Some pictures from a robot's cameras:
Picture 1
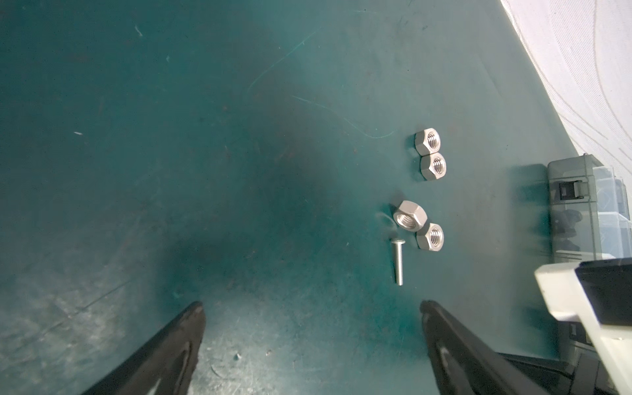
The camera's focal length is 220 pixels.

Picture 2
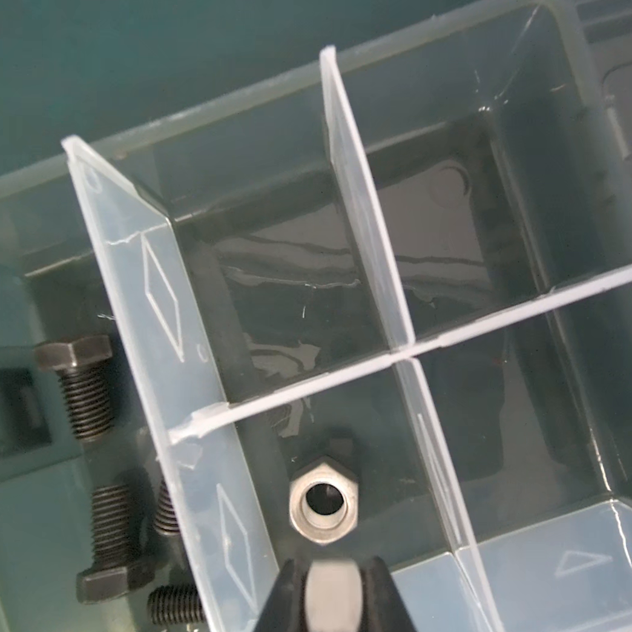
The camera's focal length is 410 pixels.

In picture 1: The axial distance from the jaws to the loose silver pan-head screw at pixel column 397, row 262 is 83 mm.
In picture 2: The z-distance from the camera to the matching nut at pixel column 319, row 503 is 149 mm.
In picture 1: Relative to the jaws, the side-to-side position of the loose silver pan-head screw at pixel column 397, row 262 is 75 mm right.
